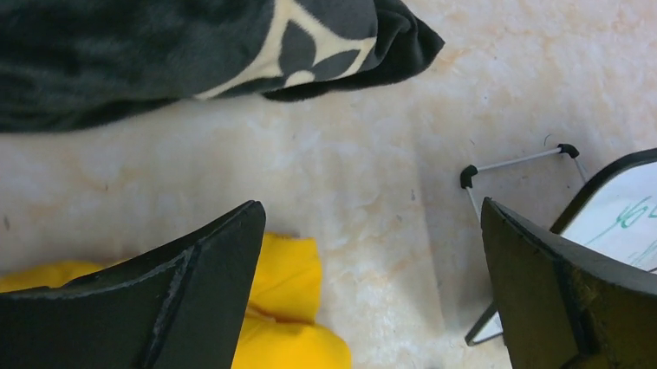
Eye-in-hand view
Input: The whiteboard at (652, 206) — how far ahead of the fingertips along the approach axis?
Output: approx. 1.9 inches
Input: Which side of the fingers is the whiteboard on, and how far over?
Output: right by 7.0 inches
